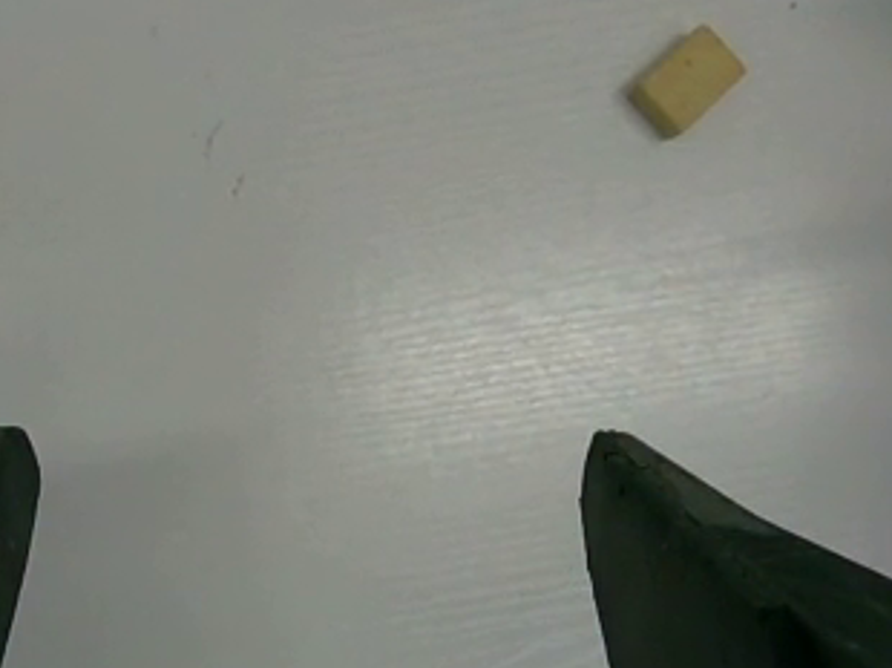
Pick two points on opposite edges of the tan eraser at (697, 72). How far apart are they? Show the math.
Real size ≈ 3.5 cm
Endpoints: (648, 116), (726, 48)
Size in pixels = √((726 − 648)² + (116 − 48)²) = 103 px
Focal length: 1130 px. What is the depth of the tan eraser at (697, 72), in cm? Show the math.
Depth = focal length × real size / size in pixels = 1130 × 3.5 / 103 = 38.4 cm
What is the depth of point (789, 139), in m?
0.38
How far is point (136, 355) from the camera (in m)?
0.35
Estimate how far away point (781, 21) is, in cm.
38.6
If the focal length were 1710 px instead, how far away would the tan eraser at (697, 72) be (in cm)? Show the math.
Depth = focal length × real size / size in pixels = 1710 × 3.5 / 103 = 58.1 cm
